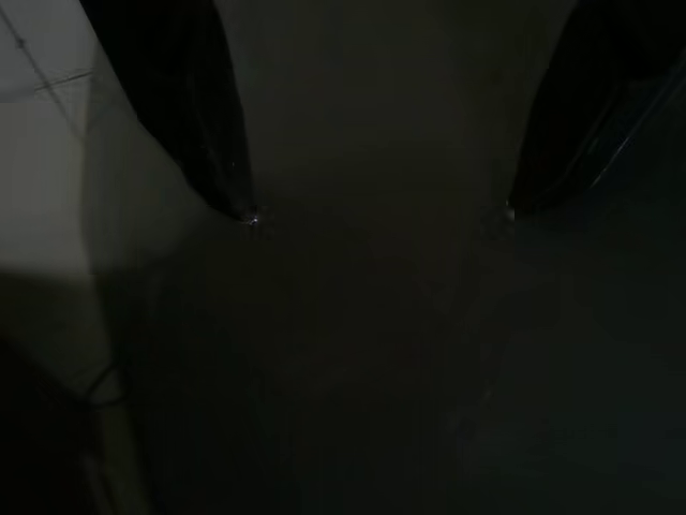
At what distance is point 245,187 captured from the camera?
10.1 centimetres

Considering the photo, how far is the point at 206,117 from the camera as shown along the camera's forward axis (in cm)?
7.4

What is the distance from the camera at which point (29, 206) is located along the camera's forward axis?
2.839ft

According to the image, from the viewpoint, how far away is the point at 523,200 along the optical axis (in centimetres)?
9.2

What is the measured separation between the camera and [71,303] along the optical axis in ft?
2.788

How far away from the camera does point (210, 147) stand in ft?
0.261

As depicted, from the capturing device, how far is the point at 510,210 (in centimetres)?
9.7

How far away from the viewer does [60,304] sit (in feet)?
2.780

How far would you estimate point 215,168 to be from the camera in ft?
0.278
